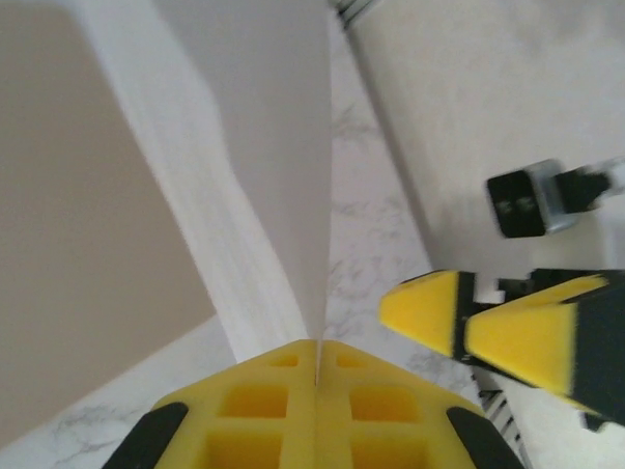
Q1. Is pixel (x=77, y=438) nearer to the camera than pixel (x=69, y=50), or the other way round?
A1. Pixel (x=77, y=438)

Q2. What distance separates pixel (x=529, y=315) from the camera? (Unit: millimeters)
A2. 159 millimeters

Q3. What distance separates pixel (x=151, y=52) from the camera? (Unit: millimeters)
A3. 409 millimeters

Q4. Guess how far pixel (x=488, y=329) is from the lens. (Unit: millimeters)
A4. 166 millimeters

Q5. Pixel (x=77, y=377) is how far from the camera? (Unit: millimeters)
A5. 282 millimeters

Q6. From this vantage point, how far off is pixel (x=398, y=318)? (Unit: millimeters)
A6. 260 millimeters

